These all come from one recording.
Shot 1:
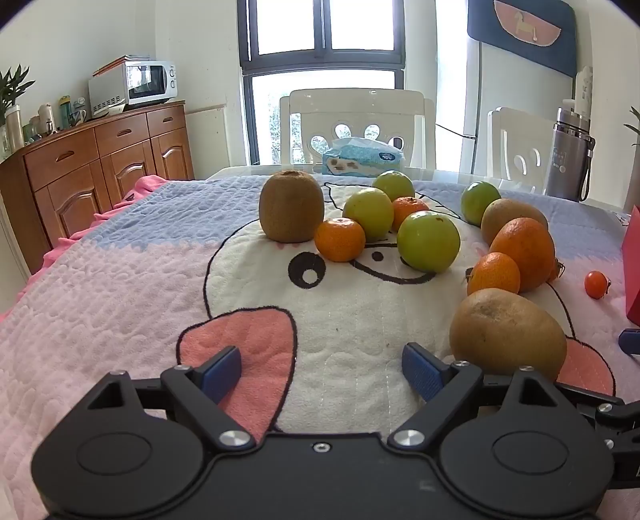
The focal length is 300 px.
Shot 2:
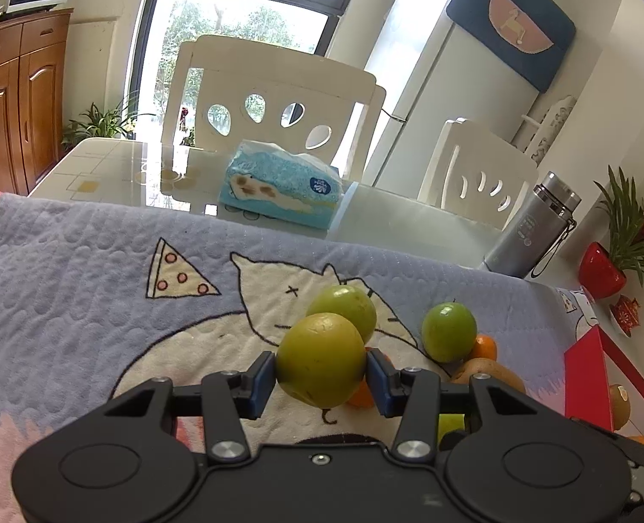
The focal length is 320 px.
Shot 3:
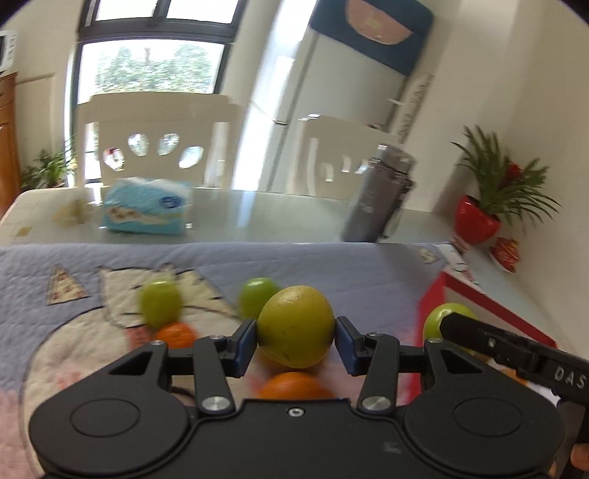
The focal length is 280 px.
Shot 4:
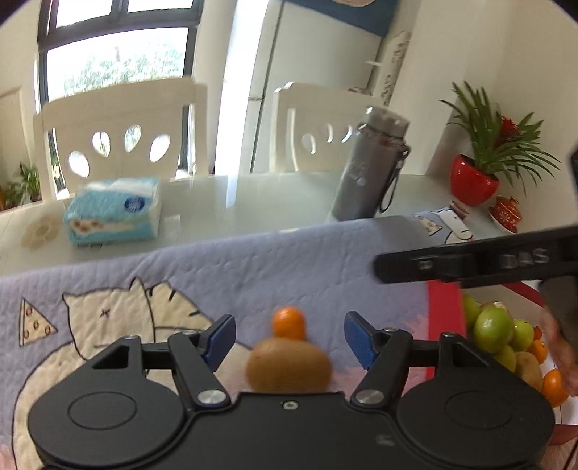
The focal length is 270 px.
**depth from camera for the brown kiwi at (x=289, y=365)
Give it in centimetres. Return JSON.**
{"value_cm": 17.2}

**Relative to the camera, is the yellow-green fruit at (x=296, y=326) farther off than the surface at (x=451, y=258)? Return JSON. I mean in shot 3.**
{"value": false}

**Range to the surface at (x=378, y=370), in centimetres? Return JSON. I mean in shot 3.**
{"value_cm": 7.5}

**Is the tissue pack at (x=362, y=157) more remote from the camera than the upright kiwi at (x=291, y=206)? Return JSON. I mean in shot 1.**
{"value": true}

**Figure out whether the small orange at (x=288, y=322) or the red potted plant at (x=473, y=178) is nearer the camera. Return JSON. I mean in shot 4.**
{"value": "small orange"}

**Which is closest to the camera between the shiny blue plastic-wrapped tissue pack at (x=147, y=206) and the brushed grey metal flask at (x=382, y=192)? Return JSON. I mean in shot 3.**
{"value": "shiny blue plastic-wrapped tissue pack"}

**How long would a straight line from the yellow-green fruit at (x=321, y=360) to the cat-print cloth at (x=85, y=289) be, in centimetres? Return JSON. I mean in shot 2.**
{"value_cm": 17.3}

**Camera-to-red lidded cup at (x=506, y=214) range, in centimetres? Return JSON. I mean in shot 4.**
{"value_cm": 56.4}

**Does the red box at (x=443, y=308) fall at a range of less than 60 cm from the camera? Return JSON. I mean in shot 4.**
{"value": true}

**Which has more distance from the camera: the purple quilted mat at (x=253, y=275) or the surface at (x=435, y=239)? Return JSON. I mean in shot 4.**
{"value": "surface at (x=435, y=239)"}

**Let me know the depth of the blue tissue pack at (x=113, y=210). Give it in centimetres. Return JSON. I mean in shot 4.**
{"value_cm": 28.7}

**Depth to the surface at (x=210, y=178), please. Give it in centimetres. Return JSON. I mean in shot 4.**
{"value_cm": 46.4}

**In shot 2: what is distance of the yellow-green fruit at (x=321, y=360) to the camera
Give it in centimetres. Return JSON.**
{"value_cm": 12.3}

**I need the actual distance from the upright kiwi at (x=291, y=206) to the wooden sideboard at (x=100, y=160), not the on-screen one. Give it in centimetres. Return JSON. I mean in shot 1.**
{"value_cm": 121.6}

